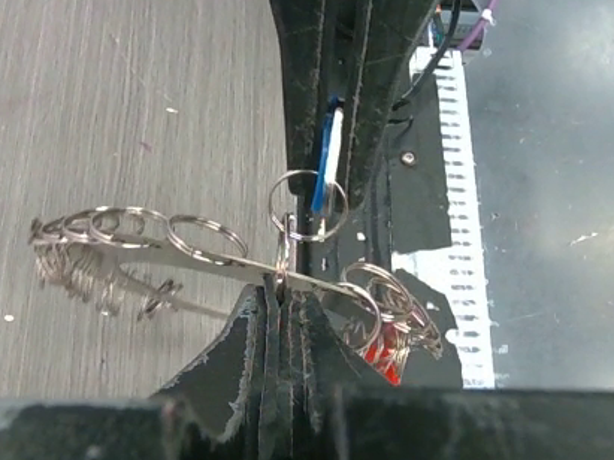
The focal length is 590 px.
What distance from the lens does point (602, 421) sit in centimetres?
3.4

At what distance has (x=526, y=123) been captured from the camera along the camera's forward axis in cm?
47.2

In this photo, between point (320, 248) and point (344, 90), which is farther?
point (320, 248)

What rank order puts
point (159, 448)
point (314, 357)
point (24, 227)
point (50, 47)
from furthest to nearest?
point (50, 47) > point (24, 227) > point (314, 357) > point (159, 448)

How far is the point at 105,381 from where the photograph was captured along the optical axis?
37.6 cm

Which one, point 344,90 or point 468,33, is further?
point 468,33

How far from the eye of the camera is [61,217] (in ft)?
1.321

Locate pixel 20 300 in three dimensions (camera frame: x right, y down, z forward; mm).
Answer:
(-191, 47, 384)

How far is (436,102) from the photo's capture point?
467 mm

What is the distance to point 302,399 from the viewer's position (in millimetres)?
78

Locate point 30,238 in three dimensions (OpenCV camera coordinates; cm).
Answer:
(-18.8, 0.6, 39.4)

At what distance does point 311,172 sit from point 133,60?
0.371 m

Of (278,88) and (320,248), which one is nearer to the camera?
(320,248)

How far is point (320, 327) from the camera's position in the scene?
0.360 ft

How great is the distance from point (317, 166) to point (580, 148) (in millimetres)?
411

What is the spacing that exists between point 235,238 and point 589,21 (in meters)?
0.364

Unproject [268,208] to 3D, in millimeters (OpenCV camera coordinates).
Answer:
(-28, -16, 422)

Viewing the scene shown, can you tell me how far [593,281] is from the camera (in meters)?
0.437

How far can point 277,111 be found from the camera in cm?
45.2

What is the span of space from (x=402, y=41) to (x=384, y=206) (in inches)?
13.14

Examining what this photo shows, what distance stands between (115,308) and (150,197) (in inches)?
3.22

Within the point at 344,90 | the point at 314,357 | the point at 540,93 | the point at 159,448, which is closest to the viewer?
the point at 159,448

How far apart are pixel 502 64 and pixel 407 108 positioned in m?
0.097
